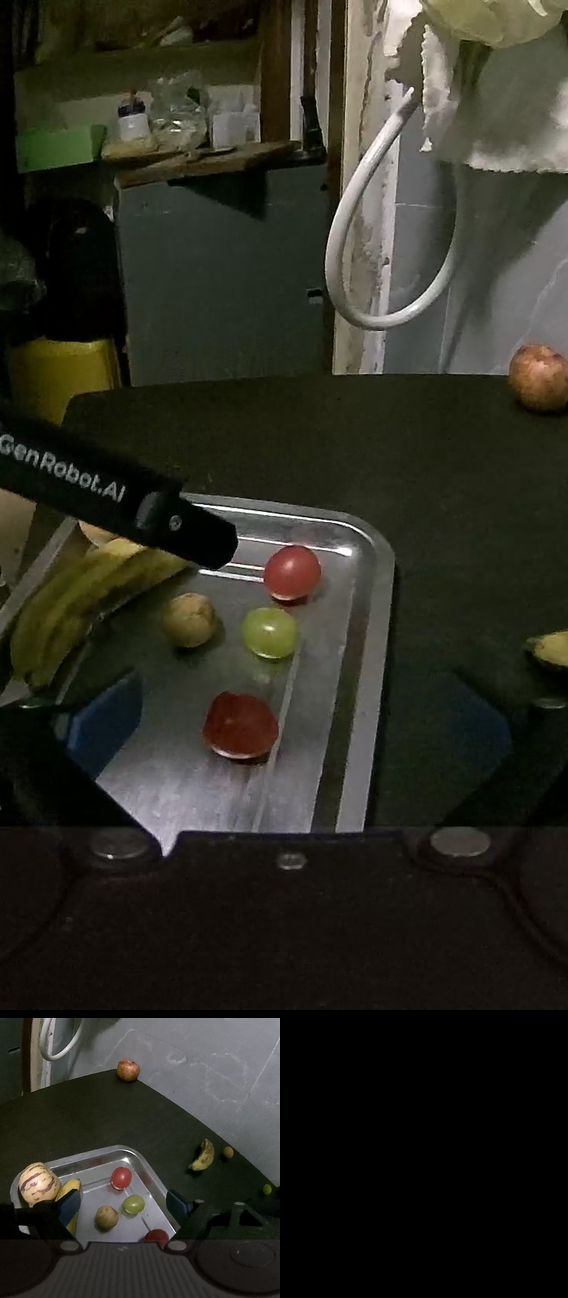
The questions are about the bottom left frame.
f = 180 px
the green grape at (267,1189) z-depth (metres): 0.332
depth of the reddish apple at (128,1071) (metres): 0.460
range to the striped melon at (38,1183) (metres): 0.183
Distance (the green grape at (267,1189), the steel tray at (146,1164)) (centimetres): 31.9
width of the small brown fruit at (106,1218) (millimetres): 28
